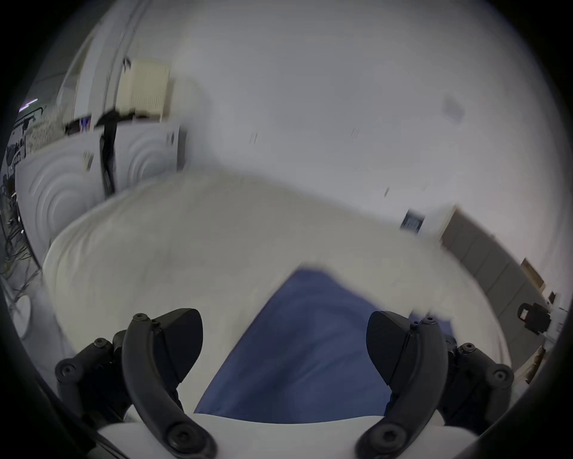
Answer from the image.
Guess how far the spot at pixel <286, 245> is from the lens. Give it in centimeters. Reply in plain English. -> Maybe 55.2 cm.
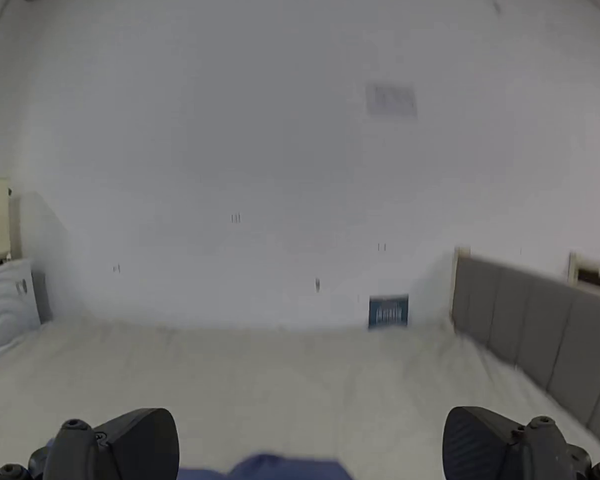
Guess how far the spot at pixel <109, 323> is from the lens. Give it in centimeters. Reply in plain English. -> Maybe 112.6 cm.
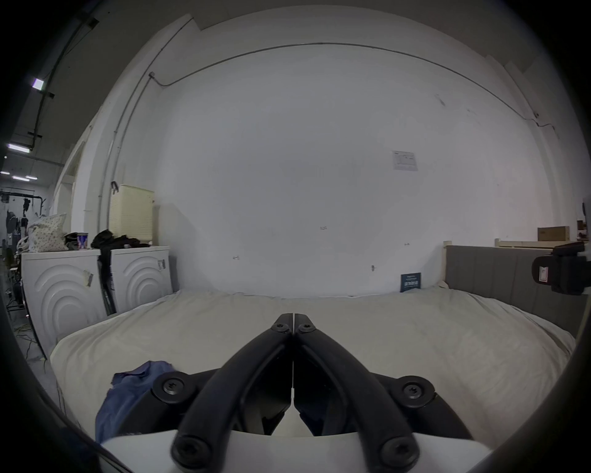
Guess how far the spot at pixel <203, 309> is from the lens. Give it in centimeters. Reply in plain English. -> Maybe 82.0 cm.
